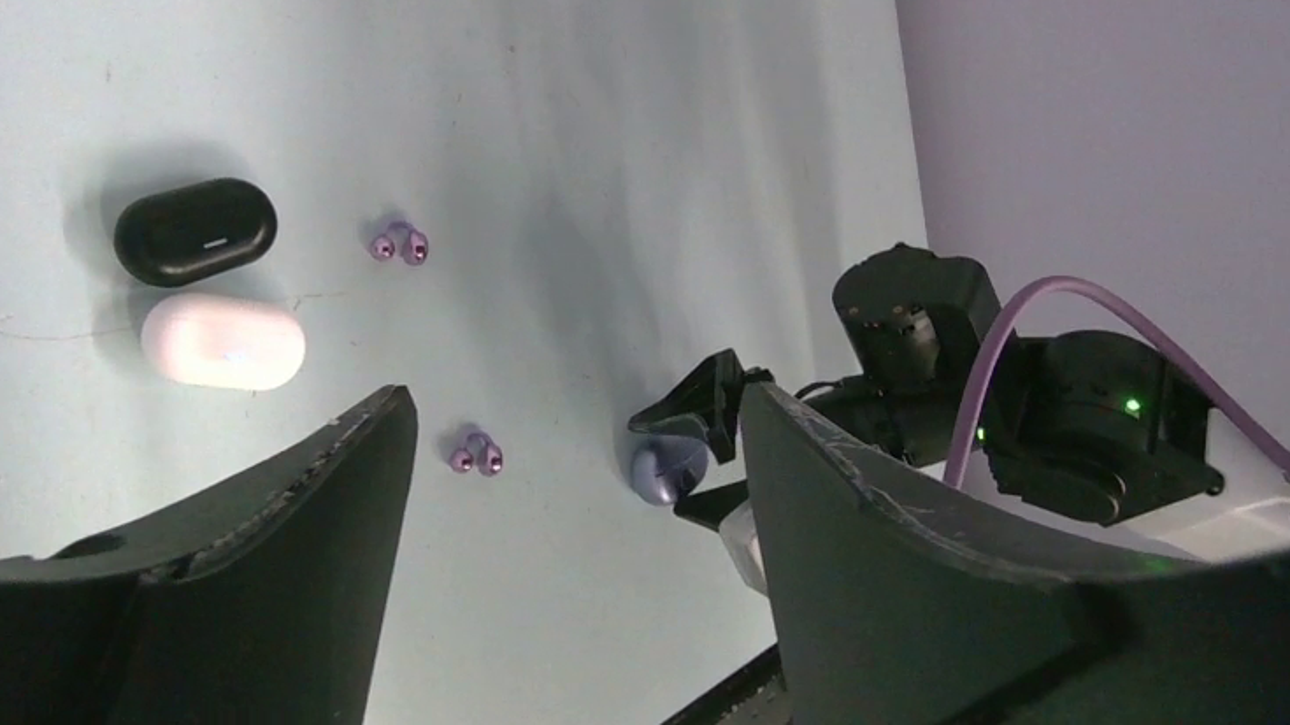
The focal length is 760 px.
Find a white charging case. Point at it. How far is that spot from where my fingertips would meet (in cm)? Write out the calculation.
Where the fingertips would meet: at (576, 401), depth ~ 14.9 cm
White charging case: at (225, 343), depth ~ 32.0 cm
Forward = object depth - fingertip depth = 32.0 - 14.9 = 17.1 cm
Right of the fingertips ~ -15.1 cm
Down from the fingertips ~ -0.3 cm
Straight-line distance = sqrt(forward**2 + right**2 + down**2) = sqrt(17.1**2 + (-15.1)**2 + (-0.3)**2) = 22.8 cm
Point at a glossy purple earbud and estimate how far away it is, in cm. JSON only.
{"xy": [494, 460], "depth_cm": 42.5}
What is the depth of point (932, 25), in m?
0.890
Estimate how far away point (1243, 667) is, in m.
0.039
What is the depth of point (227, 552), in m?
0.072
